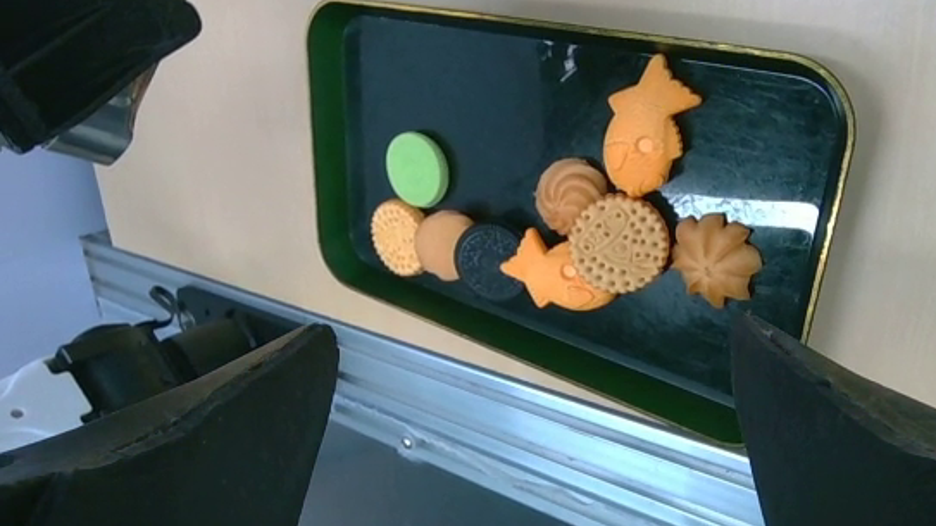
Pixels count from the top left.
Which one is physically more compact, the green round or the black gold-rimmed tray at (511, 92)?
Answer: the green round
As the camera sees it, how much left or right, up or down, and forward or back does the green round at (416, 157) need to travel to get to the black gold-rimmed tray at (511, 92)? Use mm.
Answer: right: 58mm, up: 29mm, back: 39mm
